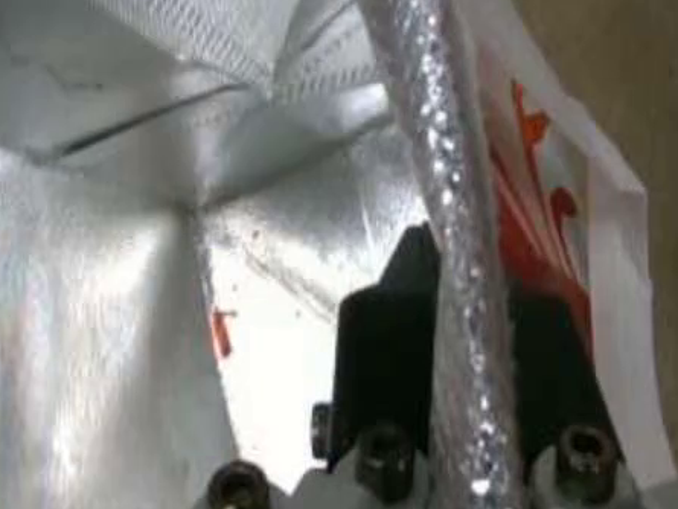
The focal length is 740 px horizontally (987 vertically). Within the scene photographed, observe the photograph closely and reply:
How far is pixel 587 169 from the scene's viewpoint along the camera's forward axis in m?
0.183

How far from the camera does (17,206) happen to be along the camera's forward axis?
0.832 ft

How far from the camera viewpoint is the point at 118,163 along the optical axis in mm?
269

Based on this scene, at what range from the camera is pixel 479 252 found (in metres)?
0.097

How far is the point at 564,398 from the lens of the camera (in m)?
0.109

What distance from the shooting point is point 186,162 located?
277mm

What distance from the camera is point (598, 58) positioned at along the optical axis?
0.690 meters

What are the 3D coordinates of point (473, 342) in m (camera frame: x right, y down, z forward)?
(0.017, 0.009, 0.094)

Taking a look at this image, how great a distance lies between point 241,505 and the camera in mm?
92

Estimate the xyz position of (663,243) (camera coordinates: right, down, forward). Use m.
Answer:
(0.270, -0.007, 0.602)

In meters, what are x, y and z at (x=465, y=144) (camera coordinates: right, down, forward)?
(0.017, -0.011, 0.098)

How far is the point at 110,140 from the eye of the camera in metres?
0.254
